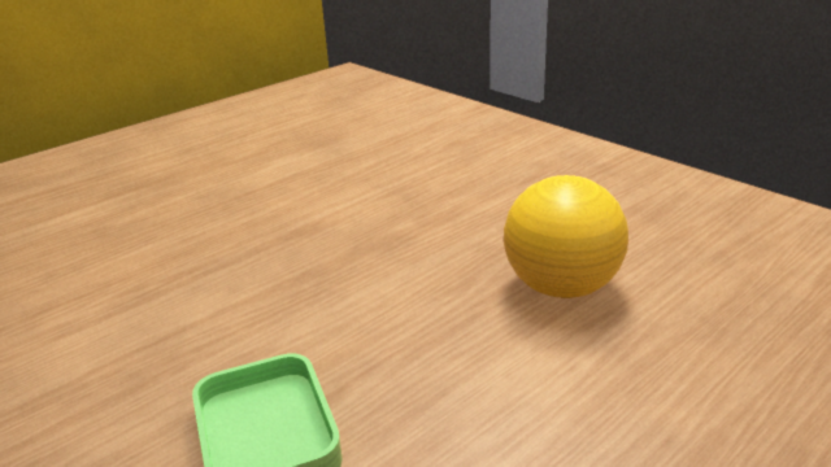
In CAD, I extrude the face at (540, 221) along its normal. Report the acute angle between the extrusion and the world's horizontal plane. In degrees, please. ~40°
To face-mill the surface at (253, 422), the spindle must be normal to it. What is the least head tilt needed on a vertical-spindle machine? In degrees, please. ~0°
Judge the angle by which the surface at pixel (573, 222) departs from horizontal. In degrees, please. ~48°
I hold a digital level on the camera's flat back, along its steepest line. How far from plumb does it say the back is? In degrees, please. ~30°
